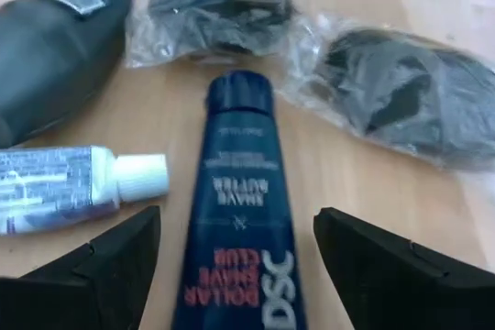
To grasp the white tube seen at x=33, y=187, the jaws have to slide left.
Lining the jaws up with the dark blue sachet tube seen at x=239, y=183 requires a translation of 0.0 centimetres right and 1.4 centimetres up.
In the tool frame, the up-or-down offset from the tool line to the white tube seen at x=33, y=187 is 1.4 centimetres up.
